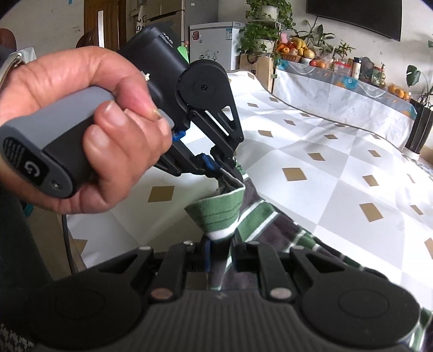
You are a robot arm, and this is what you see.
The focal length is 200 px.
Input: camera to the checked tablecloth seen at 338,168 longer than camera to the white fridge seen at 214,46? Return a boolean.
Output: false
Input: From the camera, how far is the striped garment seen at 260,217? (Unit: meters)
Output: 0.274
Input: Estimate, in the real 3D scene, the distance from the sideboard seen at 338,92 to the checked tablecloth seen at 338,168. (Unit: meters)
Output: 1.204
